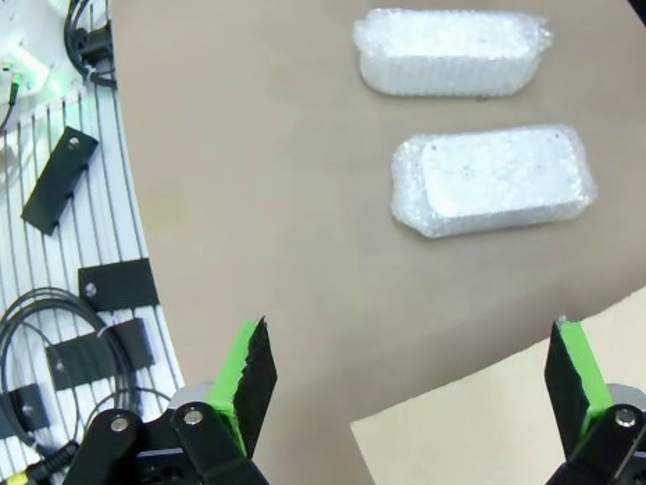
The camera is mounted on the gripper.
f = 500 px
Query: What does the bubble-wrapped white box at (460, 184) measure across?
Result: 8.2 centimetres
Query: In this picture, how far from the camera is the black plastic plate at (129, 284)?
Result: 55.7 centimetres
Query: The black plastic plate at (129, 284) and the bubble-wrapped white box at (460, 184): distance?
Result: 42.0 centimetres
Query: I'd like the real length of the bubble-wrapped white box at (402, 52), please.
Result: 16.1 centimetres
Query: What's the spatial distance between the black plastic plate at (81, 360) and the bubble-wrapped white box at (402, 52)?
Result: 52.1 centimetres
